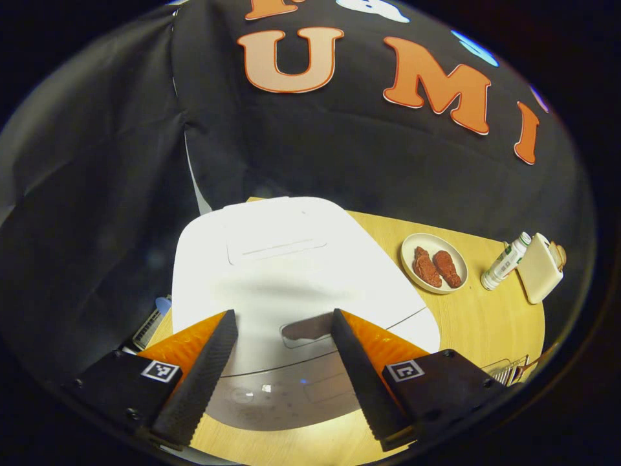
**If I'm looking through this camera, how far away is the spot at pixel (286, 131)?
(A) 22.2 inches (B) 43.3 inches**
(A) 22.2 inches

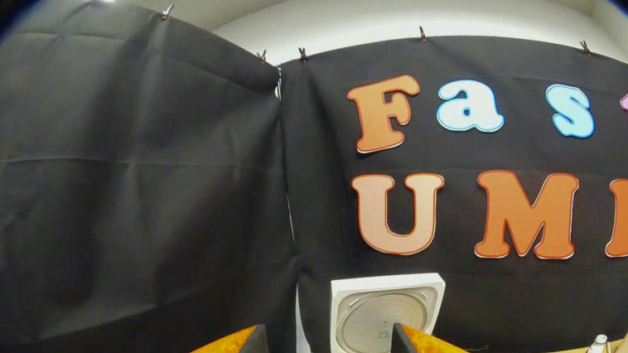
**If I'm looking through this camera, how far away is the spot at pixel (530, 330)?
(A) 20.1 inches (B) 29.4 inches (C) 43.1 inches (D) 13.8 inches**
(A) 20.1 inches

